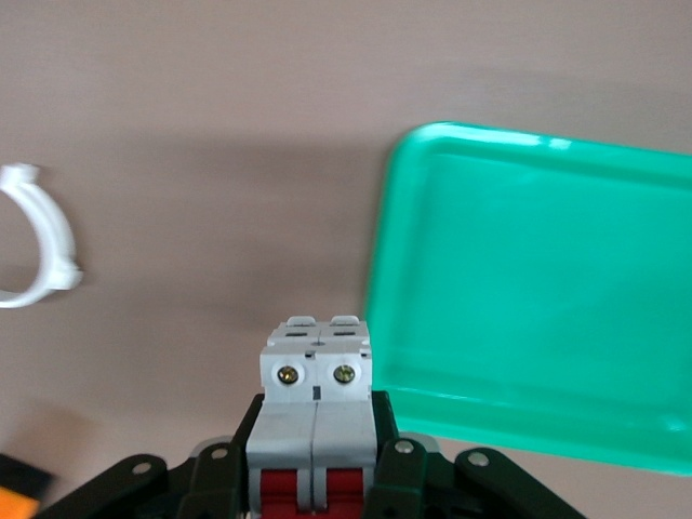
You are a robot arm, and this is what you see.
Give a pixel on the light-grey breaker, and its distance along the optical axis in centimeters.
(316, 401), 14 cm
